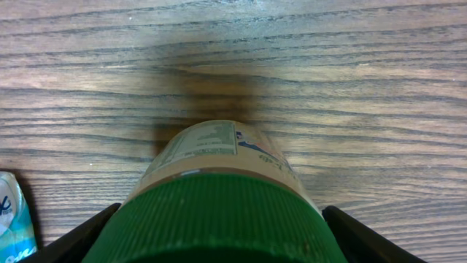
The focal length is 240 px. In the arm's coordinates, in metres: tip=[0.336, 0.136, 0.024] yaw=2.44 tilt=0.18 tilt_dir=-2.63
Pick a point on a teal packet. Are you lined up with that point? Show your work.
Teal packet: at (18, 245)
Spot straight below the gripper: (227, 181)
Offset right in the image ≈ -0.103 m
Offset up in the image ≈ -0.027 m
Image right, in the arm's axes = (cos(yaw), sin(yaw)) = (cos(2.44), sin(2.44)) = (-0.764, 0.645)
Image up, in the arm's axes = (-sin(yaw), cos(yaw)) = (-0.645, -0.764)
Move = offset right × image right + offset up × image up = -0.103 × (-0.764, 0.645) + (-0.027) × (-0.645, -0.764) = (0.096, -0.046) m
Goal = tip + move = (0.336, 0.136) + (0.096, -0.046) = (0.432, 0.090) m
Distance to move = √(0.096² + (-0.046)²) = 0.106 m
Lined up (within 0.02 m)? 0.106 ≥ 0.02, so no
